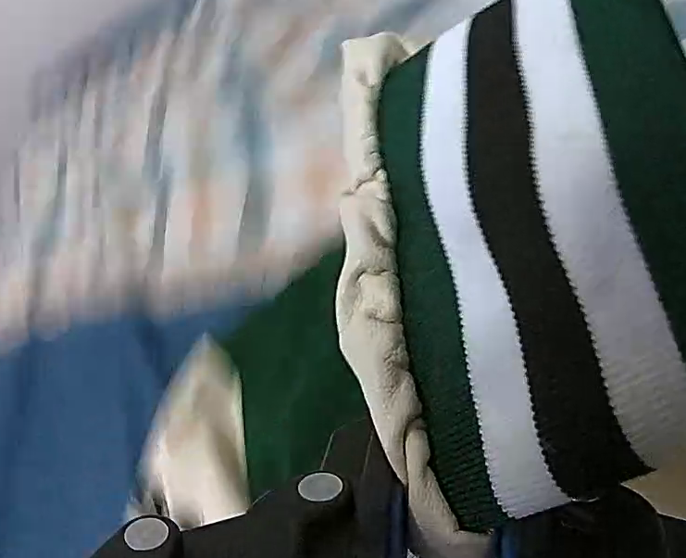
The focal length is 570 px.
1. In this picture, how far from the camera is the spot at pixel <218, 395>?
Its depth is about 31.0cm.
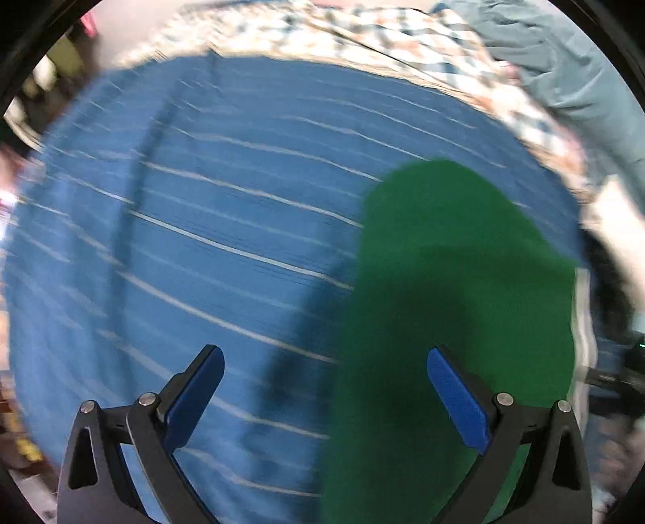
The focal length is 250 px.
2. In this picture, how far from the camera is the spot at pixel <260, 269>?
Its depth is about 20.2cm.
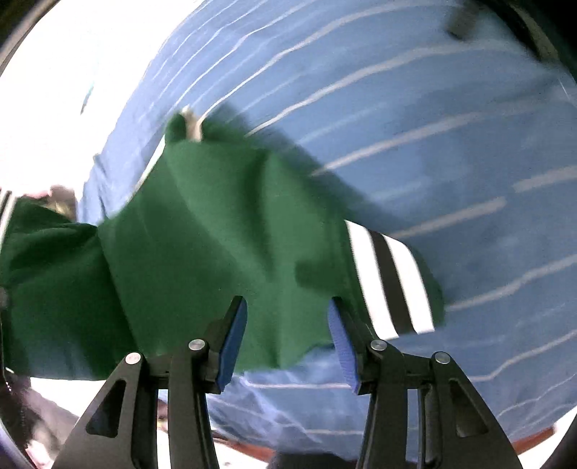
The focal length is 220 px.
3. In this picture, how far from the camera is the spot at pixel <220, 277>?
Its depth is about 19.5cm.
